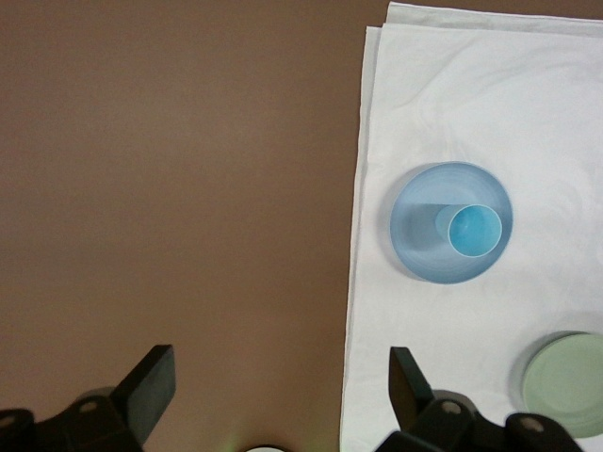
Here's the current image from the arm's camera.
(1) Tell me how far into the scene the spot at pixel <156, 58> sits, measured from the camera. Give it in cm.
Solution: Roughly 56.5 cm.
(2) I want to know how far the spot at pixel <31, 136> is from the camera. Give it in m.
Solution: Roughly 0.589 m.
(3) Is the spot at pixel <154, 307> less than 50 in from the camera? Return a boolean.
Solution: True
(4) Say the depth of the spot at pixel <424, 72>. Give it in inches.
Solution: Roughly 22.0 in.
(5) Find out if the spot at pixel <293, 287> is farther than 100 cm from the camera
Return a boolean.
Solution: False
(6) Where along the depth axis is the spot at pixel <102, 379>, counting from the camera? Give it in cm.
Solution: Roughly 66.5 cm.
